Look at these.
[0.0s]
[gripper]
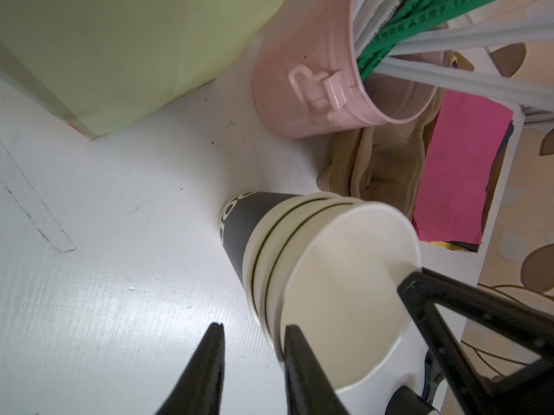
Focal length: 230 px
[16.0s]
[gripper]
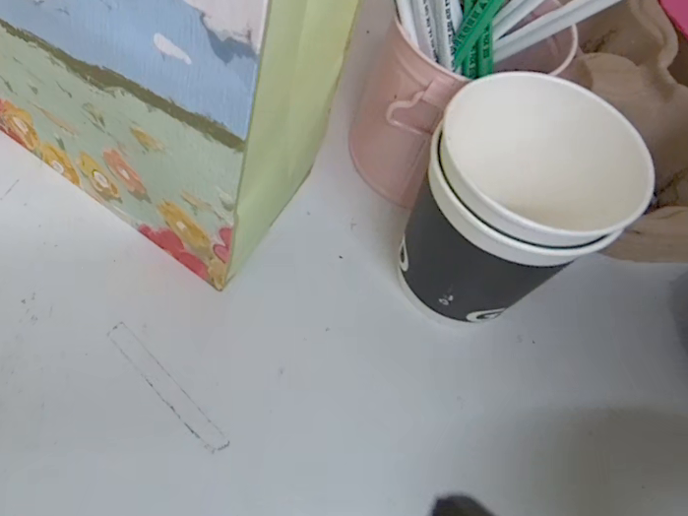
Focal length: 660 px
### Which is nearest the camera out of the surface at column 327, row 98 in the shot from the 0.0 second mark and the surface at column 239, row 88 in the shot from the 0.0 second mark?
The surface at column 327, row 98 in the shot from the 0.0 second mark

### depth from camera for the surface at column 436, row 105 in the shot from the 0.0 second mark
0.271 m

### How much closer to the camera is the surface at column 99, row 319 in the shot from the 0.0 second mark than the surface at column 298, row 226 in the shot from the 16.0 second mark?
0.278 m

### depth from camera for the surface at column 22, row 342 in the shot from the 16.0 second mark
0.371 m

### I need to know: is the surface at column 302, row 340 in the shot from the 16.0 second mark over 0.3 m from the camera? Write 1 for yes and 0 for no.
1

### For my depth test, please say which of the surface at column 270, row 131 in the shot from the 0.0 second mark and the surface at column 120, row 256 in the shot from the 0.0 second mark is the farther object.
The surface at column 270, row 131 in the shot from the 0.0 second mark

